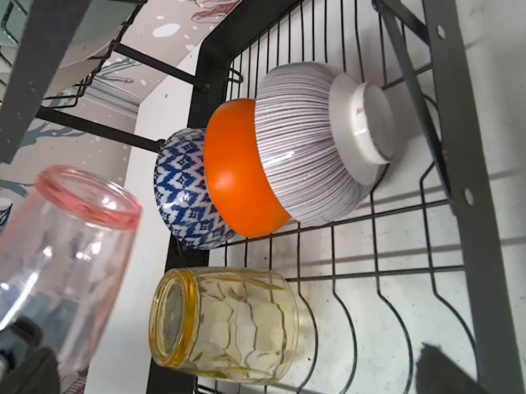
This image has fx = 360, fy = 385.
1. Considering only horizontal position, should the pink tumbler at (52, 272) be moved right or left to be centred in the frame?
right
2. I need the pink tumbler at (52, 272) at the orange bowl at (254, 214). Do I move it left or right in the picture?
right
